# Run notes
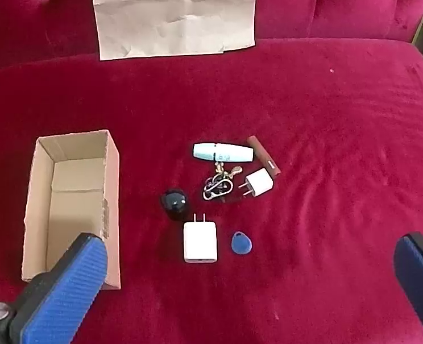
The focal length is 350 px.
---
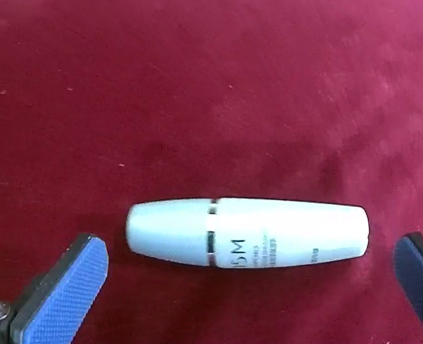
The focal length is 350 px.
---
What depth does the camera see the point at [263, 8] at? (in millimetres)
Close to 199 millimeters.
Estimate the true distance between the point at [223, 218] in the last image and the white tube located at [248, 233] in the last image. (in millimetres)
Looks like 10 millimeters.
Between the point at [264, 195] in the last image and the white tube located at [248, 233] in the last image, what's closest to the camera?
Pretty sure it's the white tube located at [248, 233] in the last image.
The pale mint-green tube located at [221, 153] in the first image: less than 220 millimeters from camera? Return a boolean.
false
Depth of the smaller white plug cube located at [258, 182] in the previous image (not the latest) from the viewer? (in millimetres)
Its depth is about 491 millimeters.
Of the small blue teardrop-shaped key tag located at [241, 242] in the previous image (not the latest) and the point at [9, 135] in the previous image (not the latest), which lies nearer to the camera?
The small blue teardrop-shaped key tag located at [241, 242] in the previous image (not the latest) is nearer.
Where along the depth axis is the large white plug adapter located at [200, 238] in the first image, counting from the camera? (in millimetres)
I'd estimate 461 millimeters.
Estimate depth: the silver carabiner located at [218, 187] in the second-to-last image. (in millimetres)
510 millimeters.
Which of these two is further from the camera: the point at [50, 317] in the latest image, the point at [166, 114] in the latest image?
The point at [166, 114] in the latest image is the farther one.
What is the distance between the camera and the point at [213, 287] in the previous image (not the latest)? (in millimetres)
Maybe 452 millimeters.
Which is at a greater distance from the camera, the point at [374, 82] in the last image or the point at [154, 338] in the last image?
The point at [374, 82] in the last image is further.
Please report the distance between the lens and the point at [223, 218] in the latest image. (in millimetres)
Depth: 122 millimeters.
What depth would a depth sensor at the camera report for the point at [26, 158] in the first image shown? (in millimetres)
The camera is 548 millimeters from the point at [26, 158] in the first image shown.
